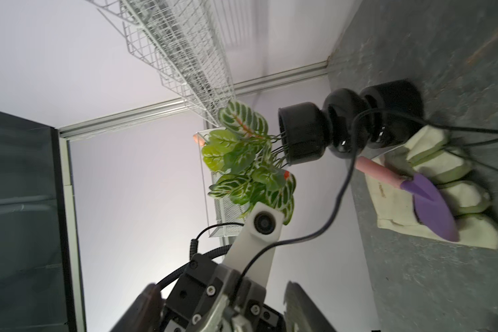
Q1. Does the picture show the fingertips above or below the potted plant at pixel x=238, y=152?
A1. below

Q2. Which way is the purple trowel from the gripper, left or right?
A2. right

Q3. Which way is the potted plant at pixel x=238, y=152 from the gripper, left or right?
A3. right

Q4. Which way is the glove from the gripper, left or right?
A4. right

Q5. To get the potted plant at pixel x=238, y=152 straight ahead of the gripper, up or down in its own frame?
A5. down

